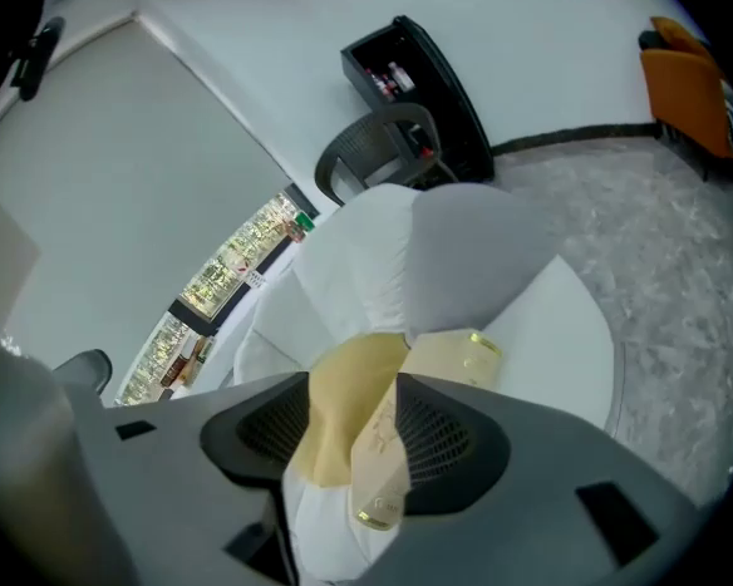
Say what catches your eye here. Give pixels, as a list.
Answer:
- book (447,356)

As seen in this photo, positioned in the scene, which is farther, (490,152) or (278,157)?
(490,152)

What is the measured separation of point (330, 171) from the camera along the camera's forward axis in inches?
31.22

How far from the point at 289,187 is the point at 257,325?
842 mm

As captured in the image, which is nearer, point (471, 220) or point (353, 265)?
point (471, 220)

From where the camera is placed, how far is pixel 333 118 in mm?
851

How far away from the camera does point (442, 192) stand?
12.15 inches

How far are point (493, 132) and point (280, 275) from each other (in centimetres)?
171.7

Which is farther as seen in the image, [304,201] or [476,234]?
[304,201]

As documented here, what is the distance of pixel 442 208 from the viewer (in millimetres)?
306

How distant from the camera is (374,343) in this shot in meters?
0.405

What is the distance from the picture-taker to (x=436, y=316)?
1.017ft

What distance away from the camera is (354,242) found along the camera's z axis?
0.475m

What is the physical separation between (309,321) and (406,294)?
33.6cm

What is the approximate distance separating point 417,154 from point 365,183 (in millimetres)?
380

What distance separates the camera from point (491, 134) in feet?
3.304

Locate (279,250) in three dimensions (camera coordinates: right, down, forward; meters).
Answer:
(-0.504, -0.245, 1.011)

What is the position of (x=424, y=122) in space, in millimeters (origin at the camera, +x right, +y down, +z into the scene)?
(239, -653, 561)
